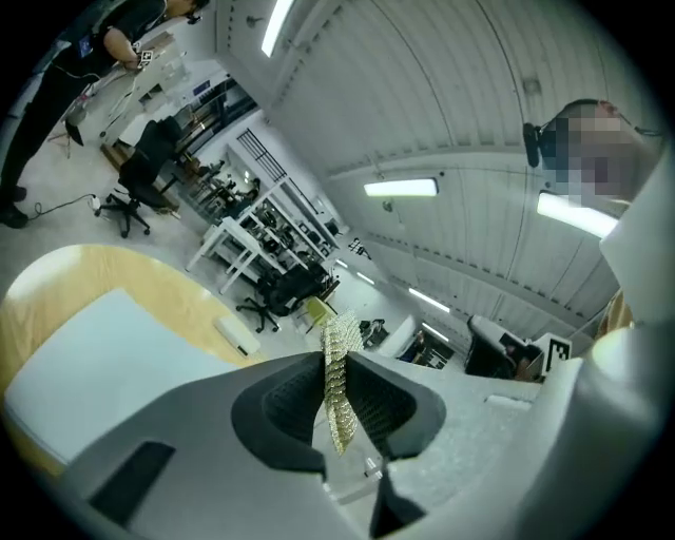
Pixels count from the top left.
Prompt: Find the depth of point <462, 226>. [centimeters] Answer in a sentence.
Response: The camera is separated from point <462, 226> by 188.2 cm.

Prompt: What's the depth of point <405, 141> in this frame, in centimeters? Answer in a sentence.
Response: From the lens, point <405, 141> is about 151.9 cm away.

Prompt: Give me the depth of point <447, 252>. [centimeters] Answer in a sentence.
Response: Relative to the camera, point <447, 252> sits at a depth of 253.1 cm.

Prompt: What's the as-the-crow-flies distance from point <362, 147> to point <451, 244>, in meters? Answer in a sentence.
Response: Measured point to point, point <362, 147> and point <451, 244> are 2.109 m apart.

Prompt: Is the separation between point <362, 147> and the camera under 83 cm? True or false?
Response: false

